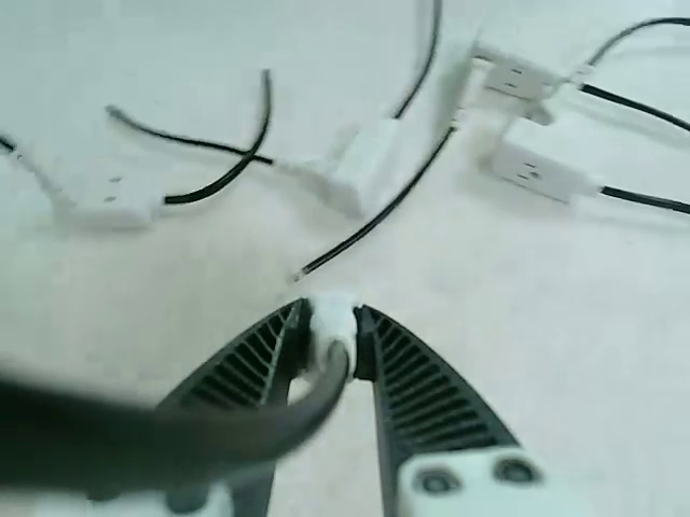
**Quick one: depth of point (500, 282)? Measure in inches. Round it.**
10 inches

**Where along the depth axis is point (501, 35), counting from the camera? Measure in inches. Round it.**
12 inches

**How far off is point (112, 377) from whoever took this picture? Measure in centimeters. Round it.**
25 centimeters

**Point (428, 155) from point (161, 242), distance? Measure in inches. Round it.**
6 inches

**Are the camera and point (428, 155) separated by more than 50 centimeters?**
nope

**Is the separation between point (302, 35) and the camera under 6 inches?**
nope

